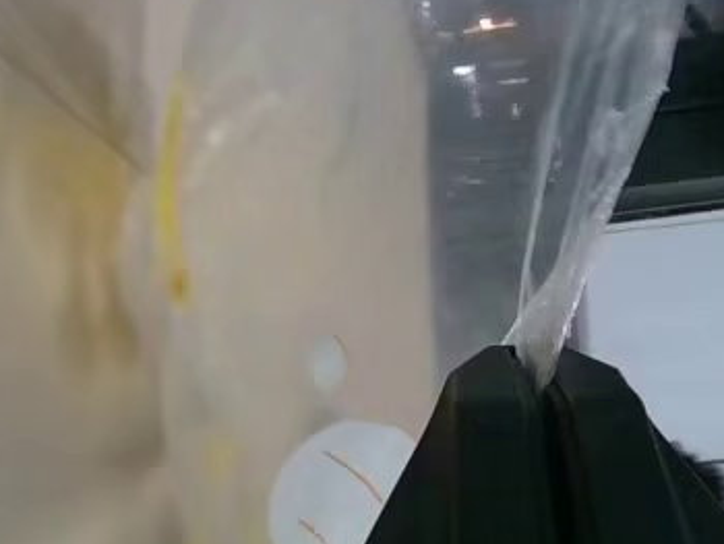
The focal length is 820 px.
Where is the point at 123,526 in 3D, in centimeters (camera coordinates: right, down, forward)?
(-6.3, 6.7, 22.1)

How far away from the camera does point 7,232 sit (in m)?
0.20

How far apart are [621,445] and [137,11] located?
243 millimetres

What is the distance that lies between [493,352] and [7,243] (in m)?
0.15

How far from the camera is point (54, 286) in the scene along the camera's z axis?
0.694 ft

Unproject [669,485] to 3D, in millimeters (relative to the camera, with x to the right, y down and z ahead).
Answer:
(25, 17, 64)

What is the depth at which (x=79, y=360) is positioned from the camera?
0.714 feet

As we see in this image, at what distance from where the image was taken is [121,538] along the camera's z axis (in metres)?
0.22

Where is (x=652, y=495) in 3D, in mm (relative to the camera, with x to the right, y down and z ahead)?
(23, 18, 63)

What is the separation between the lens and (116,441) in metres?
0.22

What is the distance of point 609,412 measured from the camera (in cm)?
7.1

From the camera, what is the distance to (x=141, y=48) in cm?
26.8

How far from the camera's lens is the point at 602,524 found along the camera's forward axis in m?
0.06

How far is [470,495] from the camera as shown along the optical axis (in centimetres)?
6.6
